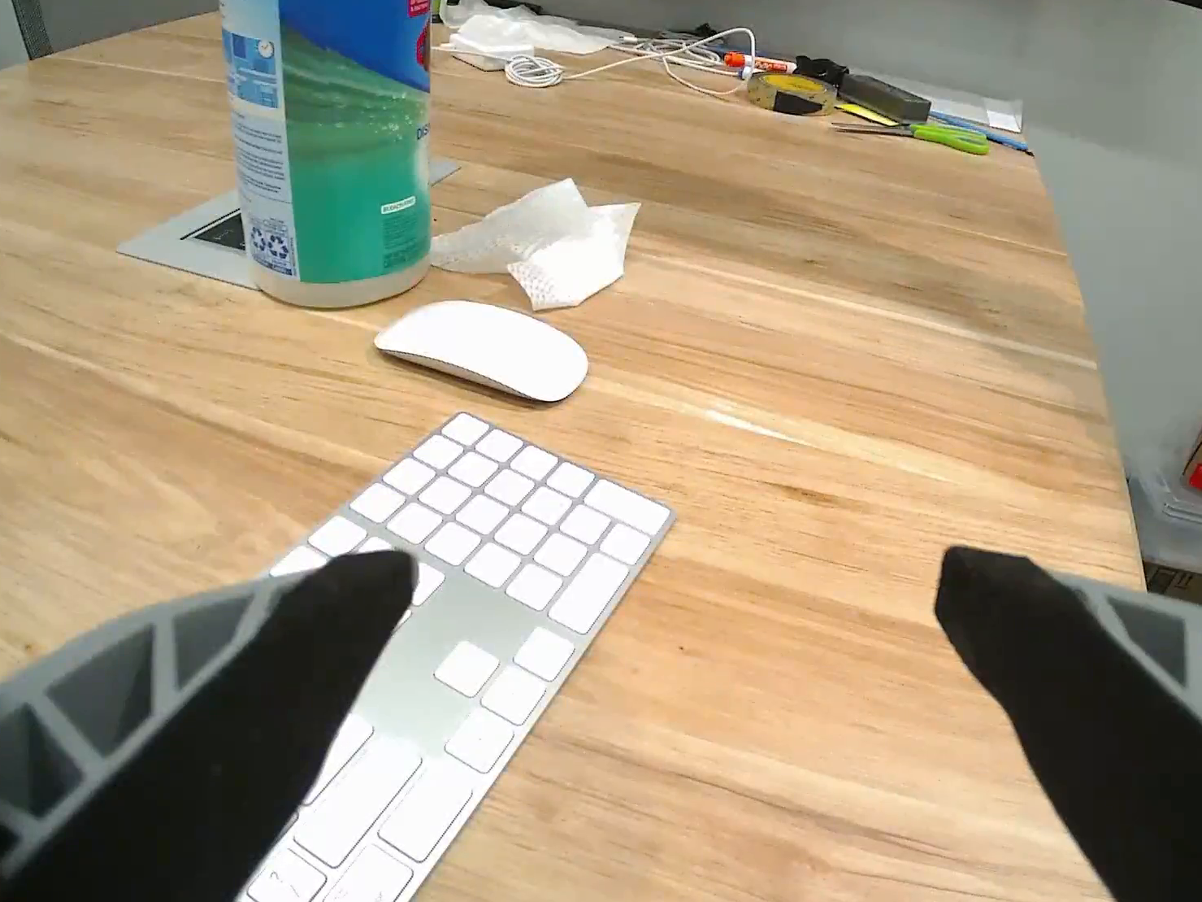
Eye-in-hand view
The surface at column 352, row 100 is 12.1 cm above the table.
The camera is 24.0 cm above the table.
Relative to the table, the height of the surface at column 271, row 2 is 16.8 cm.
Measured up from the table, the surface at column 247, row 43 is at 14.7 cm.
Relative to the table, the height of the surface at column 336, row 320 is 0.0 cm.
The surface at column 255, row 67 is 13.6 cm above the table.
